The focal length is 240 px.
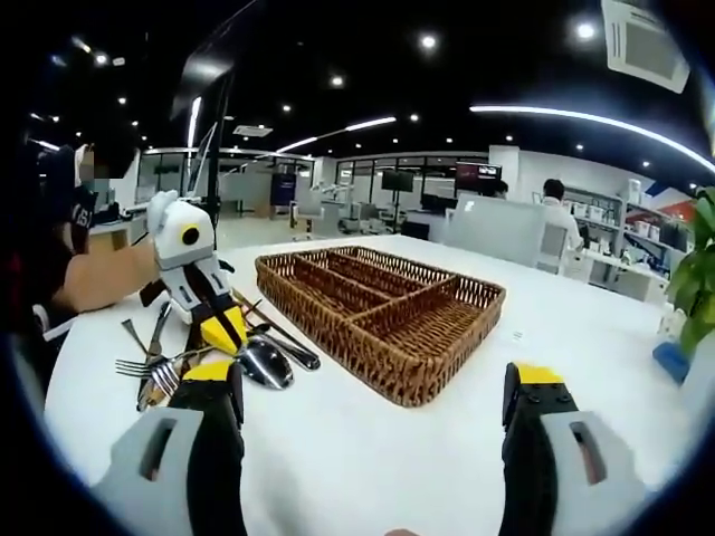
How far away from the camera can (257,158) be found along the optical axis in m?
5.126

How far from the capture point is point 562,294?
48.0 cm

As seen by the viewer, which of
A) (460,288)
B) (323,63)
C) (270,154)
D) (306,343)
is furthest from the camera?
(270,154)

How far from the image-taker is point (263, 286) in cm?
36.0

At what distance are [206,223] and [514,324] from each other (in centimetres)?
45.9

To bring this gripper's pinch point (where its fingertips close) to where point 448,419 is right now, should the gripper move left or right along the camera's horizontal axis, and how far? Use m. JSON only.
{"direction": "right", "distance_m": 0.055}

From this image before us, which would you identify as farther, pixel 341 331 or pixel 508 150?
pixel 508 150

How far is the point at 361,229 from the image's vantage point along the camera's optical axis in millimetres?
5359

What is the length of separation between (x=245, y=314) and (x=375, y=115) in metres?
4.974

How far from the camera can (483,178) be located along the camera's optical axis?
2621 mm

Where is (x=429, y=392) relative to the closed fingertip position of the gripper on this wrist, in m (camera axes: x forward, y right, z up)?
(0.046, 0.040, -0.058)

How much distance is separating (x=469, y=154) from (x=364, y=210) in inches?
111.49

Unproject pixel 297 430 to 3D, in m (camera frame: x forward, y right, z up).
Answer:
(0.136, -0.054, -0.128)

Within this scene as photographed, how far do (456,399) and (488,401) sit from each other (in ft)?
0.110

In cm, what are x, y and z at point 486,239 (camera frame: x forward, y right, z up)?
(93.5, 50.8, 8.8)

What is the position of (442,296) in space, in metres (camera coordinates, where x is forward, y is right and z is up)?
(0.360, 0.117, -0.058)

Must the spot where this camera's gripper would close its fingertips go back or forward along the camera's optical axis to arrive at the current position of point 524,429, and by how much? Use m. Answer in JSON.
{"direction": "back", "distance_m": 0.078}

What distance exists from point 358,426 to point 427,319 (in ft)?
0.635

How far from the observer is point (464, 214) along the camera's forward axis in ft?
3.410

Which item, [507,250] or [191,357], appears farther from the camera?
[507,250]

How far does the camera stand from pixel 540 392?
64 millimetres

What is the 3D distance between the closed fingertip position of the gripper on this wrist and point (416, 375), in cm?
5.4

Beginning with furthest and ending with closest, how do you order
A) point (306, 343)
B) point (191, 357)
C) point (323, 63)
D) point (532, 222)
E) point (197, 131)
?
point (197, 131) > point (323, 63) > point (532, 222) > point (306, 343) > point (191, 357)

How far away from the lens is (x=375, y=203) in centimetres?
561.8

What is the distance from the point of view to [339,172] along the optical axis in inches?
226.21

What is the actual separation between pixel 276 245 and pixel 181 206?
0.542 metres

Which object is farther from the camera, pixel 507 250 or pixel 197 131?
pixel 197 131
